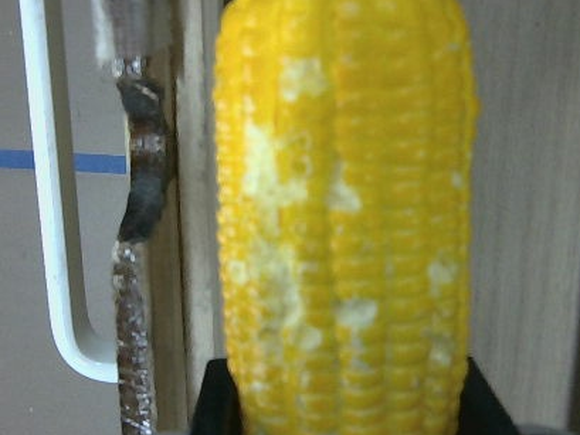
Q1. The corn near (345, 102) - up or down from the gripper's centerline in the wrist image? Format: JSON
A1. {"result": "up"}

